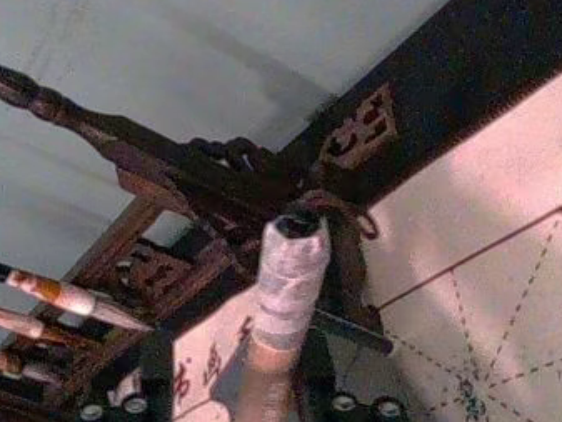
nearest pick (pixel (x=414, y=301), pixel (x=179, y=351)): pixel (x=414, y=301)
pixel (x=245, y=129) observed depth (millimeters): 423
estimated depth of pixel (x=524, y=129) (millimeters): 268
